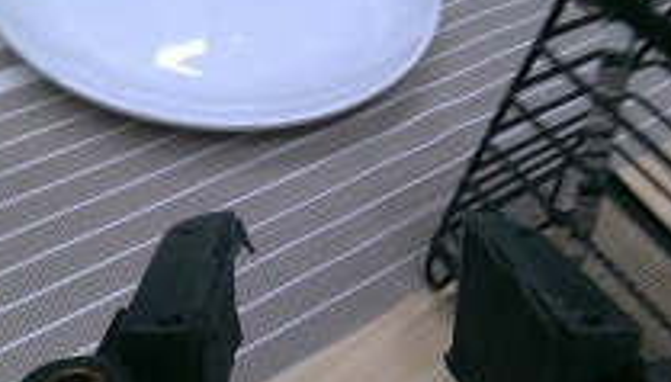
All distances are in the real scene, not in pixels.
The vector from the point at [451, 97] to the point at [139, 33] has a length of 0.14 meters.
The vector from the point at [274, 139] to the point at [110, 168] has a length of 0.06 meters.
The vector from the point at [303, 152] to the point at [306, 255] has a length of 0.05 meters.
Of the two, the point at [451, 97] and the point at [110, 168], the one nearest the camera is the point at [110, 168].
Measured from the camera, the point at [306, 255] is 0.25 meters away.
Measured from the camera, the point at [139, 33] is 0.29 meters away.
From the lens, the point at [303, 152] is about 0.28 meters away.
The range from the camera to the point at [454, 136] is 0.30 meters.
